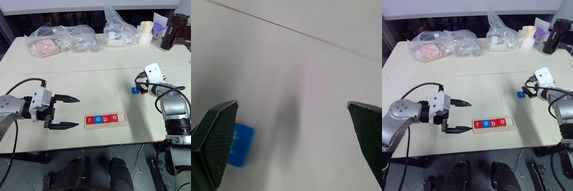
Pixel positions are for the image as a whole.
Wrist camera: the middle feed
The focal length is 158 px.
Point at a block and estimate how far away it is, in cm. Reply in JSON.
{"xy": [241, 149], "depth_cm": 12.6}
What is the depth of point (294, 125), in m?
0.152
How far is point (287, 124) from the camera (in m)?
0.150
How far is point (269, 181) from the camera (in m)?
0.123
